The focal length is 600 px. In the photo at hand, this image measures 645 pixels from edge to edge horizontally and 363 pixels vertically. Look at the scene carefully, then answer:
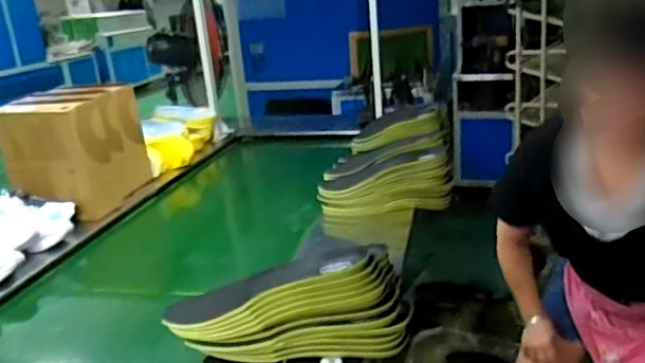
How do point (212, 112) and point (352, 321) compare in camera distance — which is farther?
point (212, 112)

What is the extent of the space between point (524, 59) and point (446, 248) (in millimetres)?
901

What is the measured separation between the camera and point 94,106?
151.1cm

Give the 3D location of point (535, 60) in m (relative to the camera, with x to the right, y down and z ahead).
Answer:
(0.766, -0.431, 2.126)

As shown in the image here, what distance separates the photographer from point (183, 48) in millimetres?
2412

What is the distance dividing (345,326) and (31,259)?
861mm

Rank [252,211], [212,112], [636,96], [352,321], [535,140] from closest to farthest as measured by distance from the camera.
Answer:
[352,321]
[535,140]
[636,96]
[212,112]
[252,211]

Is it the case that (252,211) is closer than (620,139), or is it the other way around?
(620,139)

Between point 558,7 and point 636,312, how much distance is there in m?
1.185

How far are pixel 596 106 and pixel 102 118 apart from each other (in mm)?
1430

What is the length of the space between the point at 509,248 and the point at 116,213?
101.7 centimetres

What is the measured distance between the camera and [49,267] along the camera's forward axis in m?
1.377

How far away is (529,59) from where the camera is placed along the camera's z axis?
2.154 m

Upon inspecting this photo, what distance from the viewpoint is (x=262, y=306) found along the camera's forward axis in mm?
741

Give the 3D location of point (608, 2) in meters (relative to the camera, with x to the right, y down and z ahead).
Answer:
(0.854, -0.532, 1.764)

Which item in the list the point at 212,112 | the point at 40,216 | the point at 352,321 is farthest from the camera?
the point at 212,112

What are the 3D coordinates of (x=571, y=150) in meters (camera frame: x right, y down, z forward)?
(0.845, -0.104, 1.988)

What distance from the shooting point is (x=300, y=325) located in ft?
2.466

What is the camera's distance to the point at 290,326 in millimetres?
752

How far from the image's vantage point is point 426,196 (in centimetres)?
141.4

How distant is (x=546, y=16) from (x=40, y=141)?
1.611m

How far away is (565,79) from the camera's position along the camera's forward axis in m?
1.968

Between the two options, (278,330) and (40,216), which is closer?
(278,330)
